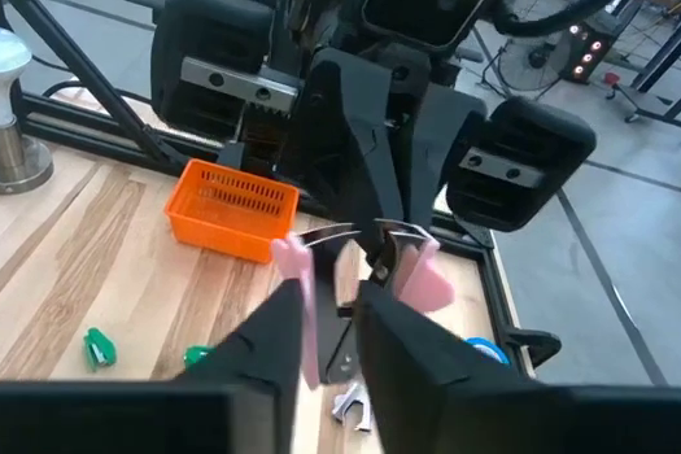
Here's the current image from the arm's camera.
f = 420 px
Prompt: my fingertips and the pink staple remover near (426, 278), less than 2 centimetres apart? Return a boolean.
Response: false

